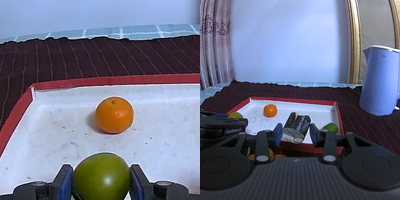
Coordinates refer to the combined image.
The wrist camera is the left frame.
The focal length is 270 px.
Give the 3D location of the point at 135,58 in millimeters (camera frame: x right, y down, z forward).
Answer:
(63, -73, 468)

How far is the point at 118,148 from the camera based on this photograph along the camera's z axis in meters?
0.279

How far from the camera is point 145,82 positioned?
339 millimetres

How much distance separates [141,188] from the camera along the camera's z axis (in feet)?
0.363

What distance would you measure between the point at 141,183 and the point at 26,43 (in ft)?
1.761

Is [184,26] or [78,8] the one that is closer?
[184,26]

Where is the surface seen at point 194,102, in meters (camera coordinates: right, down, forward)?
(0.124, 0.002, 0.335)

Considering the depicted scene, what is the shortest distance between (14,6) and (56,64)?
0.557 meters

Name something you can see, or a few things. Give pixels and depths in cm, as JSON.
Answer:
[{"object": "orange", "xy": [115, 115], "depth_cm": 28.6}, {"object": "green fruit", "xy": [102, 181], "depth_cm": 13.1}]

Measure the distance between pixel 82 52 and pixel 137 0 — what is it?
17.00 inches

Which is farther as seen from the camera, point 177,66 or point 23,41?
point 23,41

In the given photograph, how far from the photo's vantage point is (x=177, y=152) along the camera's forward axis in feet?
0.860

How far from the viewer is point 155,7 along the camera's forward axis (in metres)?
0.838

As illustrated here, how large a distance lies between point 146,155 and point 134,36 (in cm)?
37.5

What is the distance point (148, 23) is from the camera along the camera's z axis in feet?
2.851

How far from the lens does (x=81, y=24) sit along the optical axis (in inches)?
35.76

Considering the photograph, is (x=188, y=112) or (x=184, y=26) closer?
(x=188, y=112)

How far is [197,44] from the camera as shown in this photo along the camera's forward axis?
0.510 meters
